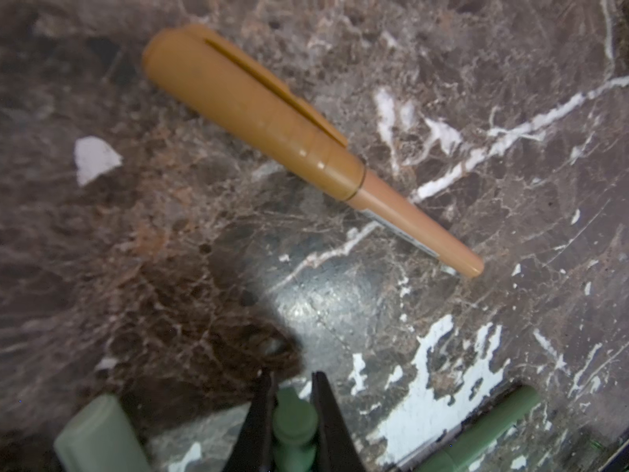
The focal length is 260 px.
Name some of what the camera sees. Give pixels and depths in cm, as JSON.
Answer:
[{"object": "green pen cap", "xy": [295, 425], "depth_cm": 6.7}]

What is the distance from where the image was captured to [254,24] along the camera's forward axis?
0.218ft

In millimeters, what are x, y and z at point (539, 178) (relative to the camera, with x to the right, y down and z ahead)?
(111, -27, 141)

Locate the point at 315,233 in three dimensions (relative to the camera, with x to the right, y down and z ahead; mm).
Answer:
(0, -1, 90)

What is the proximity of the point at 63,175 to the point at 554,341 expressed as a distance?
279 mm

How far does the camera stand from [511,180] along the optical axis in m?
0.131

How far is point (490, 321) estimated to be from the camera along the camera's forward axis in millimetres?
156

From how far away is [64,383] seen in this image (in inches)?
2.57

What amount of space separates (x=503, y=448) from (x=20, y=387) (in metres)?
0.286

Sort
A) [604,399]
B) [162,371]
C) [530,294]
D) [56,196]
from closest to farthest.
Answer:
[56,196] < [162,371] < [530,294] < [604,399]

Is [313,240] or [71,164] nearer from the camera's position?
[71,164]

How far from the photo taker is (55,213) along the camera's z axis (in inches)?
2.22

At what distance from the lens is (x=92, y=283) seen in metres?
0.063

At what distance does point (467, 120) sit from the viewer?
109 millimetres

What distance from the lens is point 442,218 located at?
4.59 inches

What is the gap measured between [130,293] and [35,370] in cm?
2.9

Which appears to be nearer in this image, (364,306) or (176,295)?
(176,295)

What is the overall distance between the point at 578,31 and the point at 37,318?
219 mm
